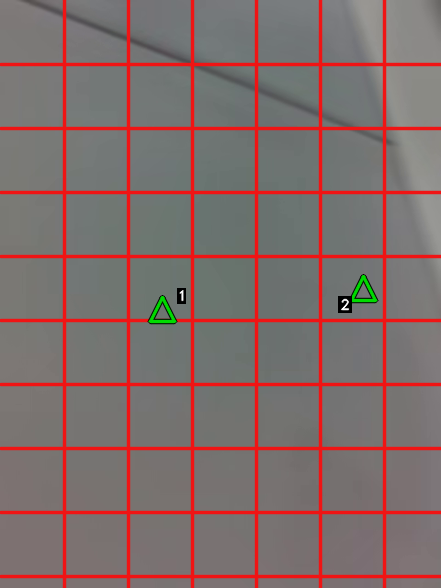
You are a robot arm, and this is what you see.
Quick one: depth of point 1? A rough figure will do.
30 centimeters.
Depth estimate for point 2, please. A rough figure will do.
40 centimeters.
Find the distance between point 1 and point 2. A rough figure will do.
16 centimeters.
